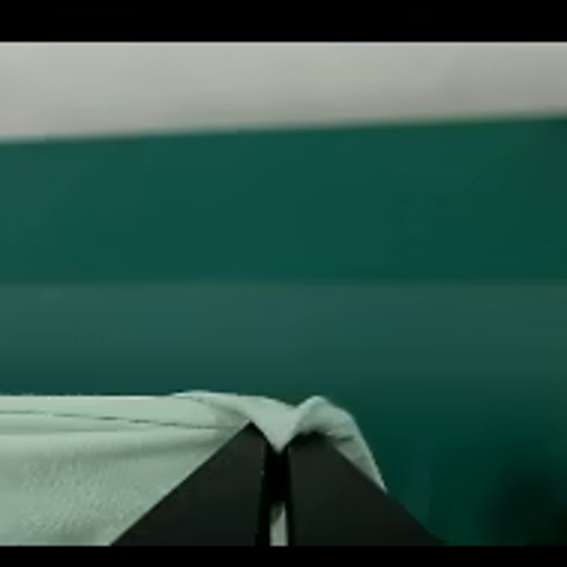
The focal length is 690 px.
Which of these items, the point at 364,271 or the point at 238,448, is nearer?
the point at 238,448

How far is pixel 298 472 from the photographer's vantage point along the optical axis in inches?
5.17

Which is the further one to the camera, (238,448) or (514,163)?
(514,163)

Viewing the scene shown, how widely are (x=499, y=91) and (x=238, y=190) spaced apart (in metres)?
0.28

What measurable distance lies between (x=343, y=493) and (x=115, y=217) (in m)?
0.58

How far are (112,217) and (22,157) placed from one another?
0.497 feet

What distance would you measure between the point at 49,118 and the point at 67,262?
19.0 centimetres

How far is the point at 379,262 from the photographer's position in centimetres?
60.6

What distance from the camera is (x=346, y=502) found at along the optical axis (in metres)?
0.12

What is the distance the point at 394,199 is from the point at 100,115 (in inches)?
12.71

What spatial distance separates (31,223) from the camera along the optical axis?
26.47 inches

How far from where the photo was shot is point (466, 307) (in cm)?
57.8

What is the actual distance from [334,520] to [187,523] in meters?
0.02

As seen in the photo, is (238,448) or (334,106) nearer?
(238,448)

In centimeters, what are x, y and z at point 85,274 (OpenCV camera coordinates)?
(-18.2, -0.9, 62.5)

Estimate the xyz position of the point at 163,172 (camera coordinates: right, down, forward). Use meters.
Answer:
(-0.120, -0.111, 0.693)

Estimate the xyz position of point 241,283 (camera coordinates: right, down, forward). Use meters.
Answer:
(-0.037, 0.000, 0.600)

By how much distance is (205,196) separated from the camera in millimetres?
665

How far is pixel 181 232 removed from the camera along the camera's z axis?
641 mm

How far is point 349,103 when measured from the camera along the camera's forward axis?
2.346 feet

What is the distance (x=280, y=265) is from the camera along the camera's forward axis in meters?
0.61
